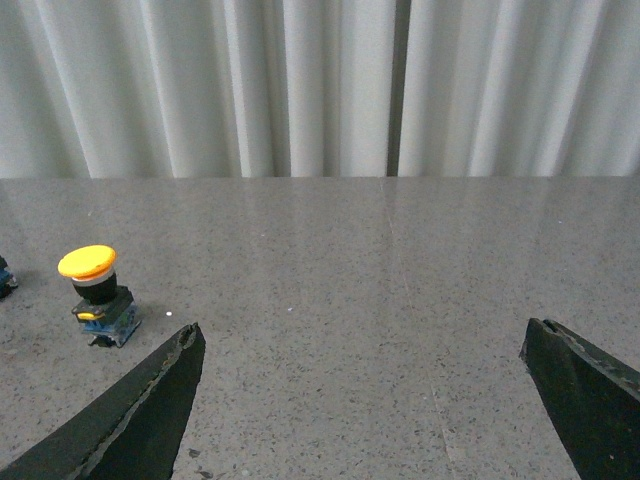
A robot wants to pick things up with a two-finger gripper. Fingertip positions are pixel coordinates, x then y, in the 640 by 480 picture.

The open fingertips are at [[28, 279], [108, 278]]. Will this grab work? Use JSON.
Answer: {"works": false, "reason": "finger_hits_object"}

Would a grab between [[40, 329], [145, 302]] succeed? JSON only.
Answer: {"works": false, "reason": "slips"}

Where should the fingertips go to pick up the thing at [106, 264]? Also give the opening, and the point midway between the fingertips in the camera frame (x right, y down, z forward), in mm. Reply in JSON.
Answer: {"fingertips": [[66, 320], [126, 265]], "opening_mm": 72, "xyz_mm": [-173, 36, 309]}

